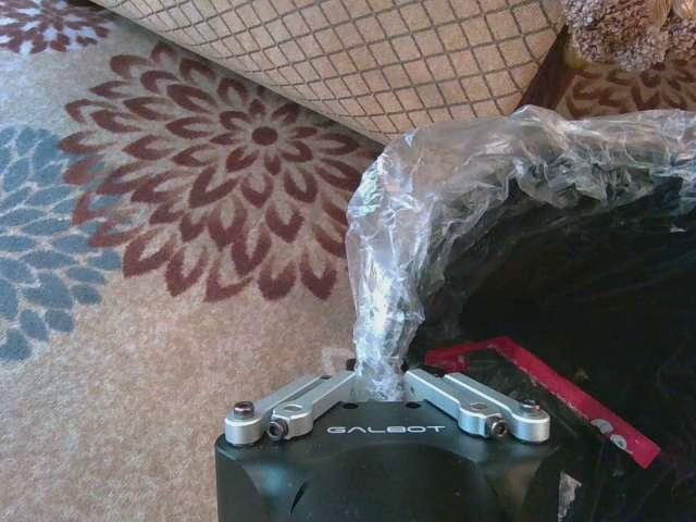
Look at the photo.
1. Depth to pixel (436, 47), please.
45.6 cm
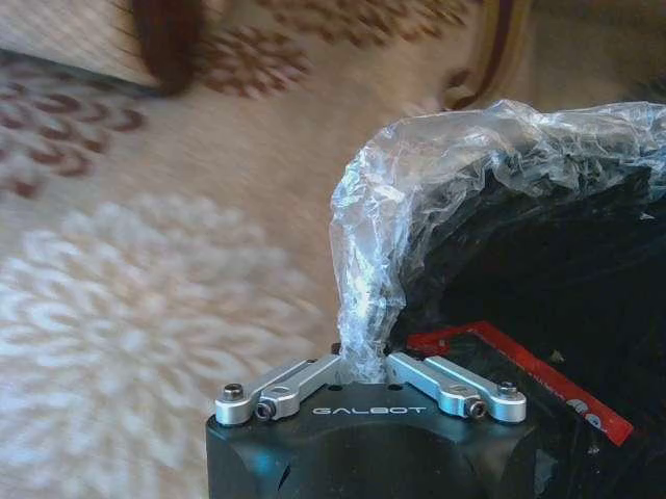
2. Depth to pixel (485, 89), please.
69.8 cm
